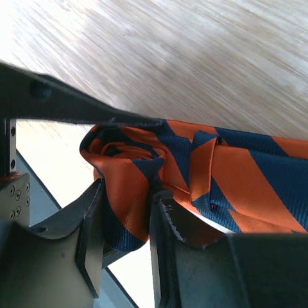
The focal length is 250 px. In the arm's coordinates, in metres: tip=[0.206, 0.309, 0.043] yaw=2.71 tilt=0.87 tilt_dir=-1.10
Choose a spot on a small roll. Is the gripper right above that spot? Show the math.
Small roll: pixel (132, 160)
Going straight down, the gripper lands at: (158, 168)
Offset right in the image ≈ 0.019 m, after correcting for the viewing angle (in raw pixels, the point is left of the landing spot)
Offset up in the image ≈ 0.026 m
Image right, in the arm's axes = (cos(yaw), sin(yaw)) = (cos(2.71), sin(2.71)) = (-0.908, 0.418)
Image up, in the arm's axes = (-sin(yaw), cos(yaw)) = (-0.418, -0.908)
Move = offset right × image right + offset up × image up = 0.019 × (-0.908, 0.418) + 0.026 × (-0.418, -0.908) = (-0.028, -0.016) m
Goal = tip + move = (0.206, 0.309) + (-0.028, -0.016) = (0.178, 0.293) m
Distance to move = √((-0.028)² + (-0.016)²) = 0.032 m
Lined up (within 0.02 m)? 0.032 ≥ 0.02, so no
